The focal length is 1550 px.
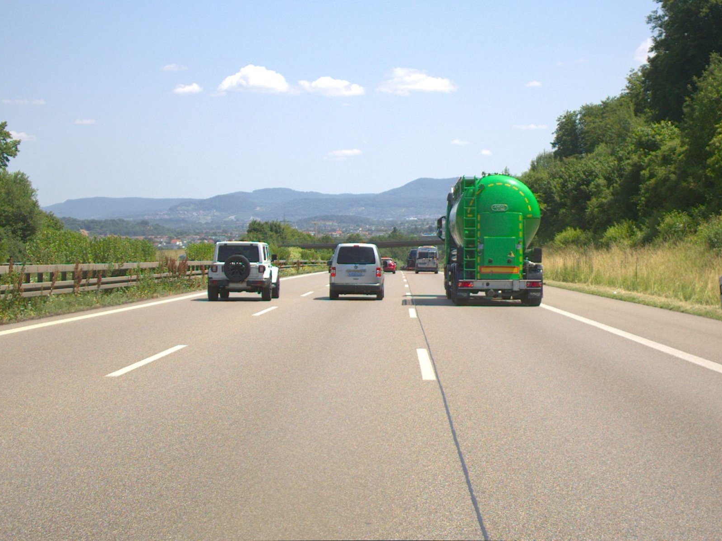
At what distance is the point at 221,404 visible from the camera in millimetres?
14727

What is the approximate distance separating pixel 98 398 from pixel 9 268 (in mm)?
18409

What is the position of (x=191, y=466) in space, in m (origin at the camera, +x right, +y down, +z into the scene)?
(-1.16, 1.33, 10.54)

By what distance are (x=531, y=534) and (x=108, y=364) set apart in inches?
477

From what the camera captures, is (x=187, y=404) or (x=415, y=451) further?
(x=187, y=404)

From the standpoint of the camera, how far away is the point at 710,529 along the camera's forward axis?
839 cm

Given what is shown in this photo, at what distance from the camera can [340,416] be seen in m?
13.7

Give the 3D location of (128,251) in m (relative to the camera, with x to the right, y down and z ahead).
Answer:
(-6.97, -0.58, 46.51)

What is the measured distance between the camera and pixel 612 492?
9610 millimetres

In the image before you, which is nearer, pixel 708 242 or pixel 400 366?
pixel 400 366

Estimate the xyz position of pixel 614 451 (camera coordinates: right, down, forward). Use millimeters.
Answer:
(1906, 1351, 11629)

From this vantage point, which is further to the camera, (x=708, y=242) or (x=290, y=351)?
(x=708, y=242)

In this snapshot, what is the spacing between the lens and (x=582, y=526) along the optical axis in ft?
27.5

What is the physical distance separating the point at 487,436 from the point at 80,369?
772 cm

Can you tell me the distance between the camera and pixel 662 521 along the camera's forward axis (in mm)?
8522

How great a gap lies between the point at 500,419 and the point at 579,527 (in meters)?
5.22

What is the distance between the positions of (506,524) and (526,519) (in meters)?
0.16

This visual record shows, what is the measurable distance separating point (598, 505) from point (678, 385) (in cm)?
847

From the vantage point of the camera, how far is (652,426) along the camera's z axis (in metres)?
13.2

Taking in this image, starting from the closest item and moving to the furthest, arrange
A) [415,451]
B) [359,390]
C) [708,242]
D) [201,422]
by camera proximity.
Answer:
1. [415,451]
2. [201,422]
3. [359,390]
4. [708,242]

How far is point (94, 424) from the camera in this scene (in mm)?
12917

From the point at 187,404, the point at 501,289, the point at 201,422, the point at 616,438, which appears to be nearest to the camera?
the point at 616,438

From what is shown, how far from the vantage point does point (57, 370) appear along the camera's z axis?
18.3m
